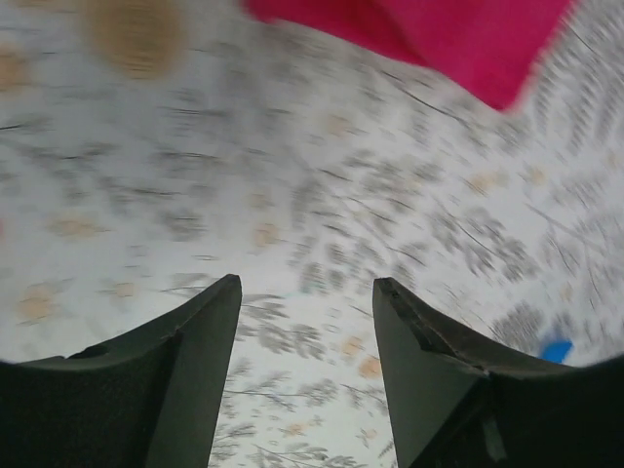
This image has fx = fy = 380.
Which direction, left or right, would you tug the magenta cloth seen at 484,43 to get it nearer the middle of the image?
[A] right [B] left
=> B
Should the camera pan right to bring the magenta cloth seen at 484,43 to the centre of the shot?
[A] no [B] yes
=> B
